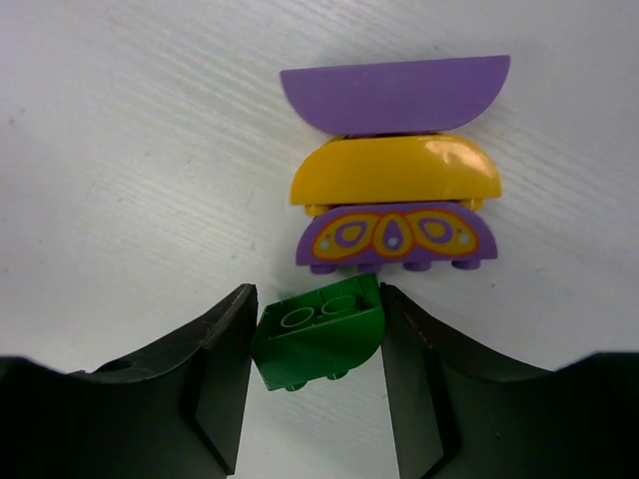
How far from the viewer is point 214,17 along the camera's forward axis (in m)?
0.138

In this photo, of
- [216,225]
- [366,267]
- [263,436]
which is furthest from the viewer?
[263,436]

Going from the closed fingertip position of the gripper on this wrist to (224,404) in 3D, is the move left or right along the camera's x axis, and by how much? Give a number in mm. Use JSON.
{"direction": "left", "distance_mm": 23}

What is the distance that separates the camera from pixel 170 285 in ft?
0.562

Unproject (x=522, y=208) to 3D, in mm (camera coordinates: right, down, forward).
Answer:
(77, -11, 145)

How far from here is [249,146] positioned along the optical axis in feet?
0.491

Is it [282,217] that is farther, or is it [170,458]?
[282,217]

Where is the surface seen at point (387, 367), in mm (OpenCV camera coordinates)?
(22, 40, 121)

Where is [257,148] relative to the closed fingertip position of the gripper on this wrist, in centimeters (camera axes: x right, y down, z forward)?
(-2.2, -5.5, 0.1)

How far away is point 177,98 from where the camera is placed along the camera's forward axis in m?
0.147

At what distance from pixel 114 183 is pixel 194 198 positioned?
3.4 centimetres

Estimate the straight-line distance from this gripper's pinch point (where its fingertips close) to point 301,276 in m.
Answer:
0.016

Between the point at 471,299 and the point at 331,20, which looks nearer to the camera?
the point at 331,20

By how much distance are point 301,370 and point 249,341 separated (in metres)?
0.019

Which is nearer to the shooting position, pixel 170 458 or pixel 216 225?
pixel 170 458

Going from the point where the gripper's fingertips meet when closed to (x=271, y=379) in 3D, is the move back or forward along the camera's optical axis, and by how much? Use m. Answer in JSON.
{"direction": "back", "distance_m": 0.023}

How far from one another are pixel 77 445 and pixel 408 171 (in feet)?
0.324

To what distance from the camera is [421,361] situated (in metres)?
0.078

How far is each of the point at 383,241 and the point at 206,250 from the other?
3.16 inches

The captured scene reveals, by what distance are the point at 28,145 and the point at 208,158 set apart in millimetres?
77

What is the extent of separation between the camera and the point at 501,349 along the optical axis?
0.163 m

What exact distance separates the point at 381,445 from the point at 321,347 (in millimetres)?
92

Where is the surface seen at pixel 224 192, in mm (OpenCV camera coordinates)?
(-36, -18, 156)

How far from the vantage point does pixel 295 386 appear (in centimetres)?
13.1

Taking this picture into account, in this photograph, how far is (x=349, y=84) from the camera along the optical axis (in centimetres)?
11.1

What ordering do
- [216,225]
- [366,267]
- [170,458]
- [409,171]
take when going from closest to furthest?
[170,458], [409,171], [366,267], [216,225]

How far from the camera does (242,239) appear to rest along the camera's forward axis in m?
0.161
